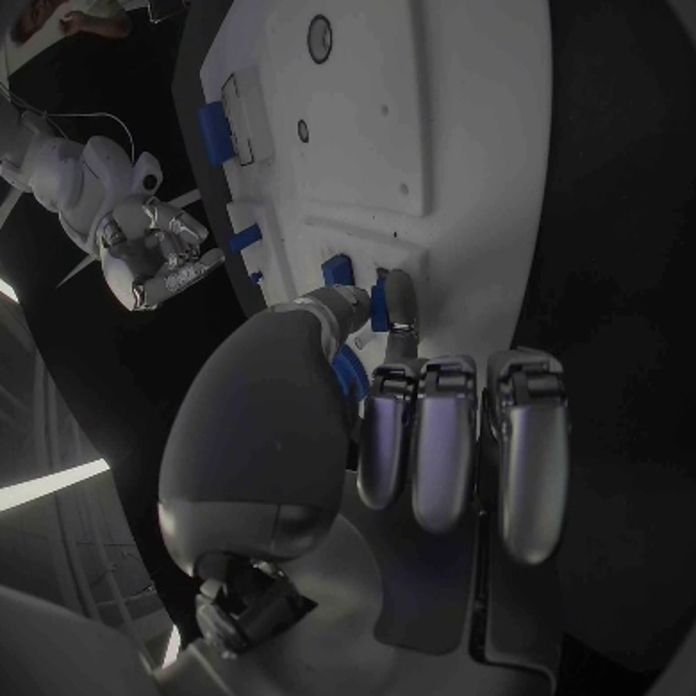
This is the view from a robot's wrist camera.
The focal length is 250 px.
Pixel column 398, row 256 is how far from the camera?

12.5 cm from the camera.

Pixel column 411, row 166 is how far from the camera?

9.2 cm from the camera.

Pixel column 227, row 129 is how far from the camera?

20.7 cm from the camera.

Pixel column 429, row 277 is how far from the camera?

12.7 cm from the camera.

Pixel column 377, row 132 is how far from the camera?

9.5 cm from the camera.

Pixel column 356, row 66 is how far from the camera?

8.2 cm from the camera.

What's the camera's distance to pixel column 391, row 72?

Pixel column 391, row 72 sits about 7.3 cm away.

